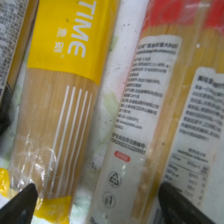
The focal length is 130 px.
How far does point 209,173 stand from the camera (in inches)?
3.89

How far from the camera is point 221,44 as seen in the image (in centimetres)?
10.5

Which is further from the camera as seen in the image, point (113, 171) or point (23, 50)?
point (23, 50)

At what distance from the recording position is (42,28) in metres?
0.117

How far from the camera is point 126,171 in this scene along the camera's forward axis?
0.096 m

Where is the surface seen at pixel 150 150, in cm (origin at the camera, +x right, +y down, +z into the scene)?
(2.8, 2.7, 9.6)

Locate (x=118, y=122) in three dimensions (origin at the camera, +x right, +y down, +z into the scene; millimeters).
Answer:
(5, 9, 109)

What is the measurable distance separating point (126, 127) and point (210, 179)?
9.1cm

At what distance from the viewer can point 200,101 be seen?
98 mm

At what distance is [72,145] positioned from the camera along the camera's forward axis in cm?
10.4

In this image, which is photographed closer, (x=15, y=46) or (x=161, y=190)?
(x=161, y=190)

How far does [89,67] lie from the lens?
0.113 metres

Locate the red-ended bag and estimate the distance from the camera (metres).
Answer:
[174,97], 0.100 metres

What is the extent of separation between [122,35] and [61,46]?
0.069 m

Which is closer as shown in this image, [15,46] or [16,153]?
[16,153]

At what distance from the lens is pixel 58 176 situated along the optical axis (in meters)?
0.096

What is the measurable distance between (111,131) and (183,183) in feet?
0.230

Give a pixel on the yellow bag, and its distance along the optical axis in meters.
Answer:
(61, 97), 0.104 meters

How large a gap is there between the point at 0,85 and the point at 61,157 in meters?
0.106
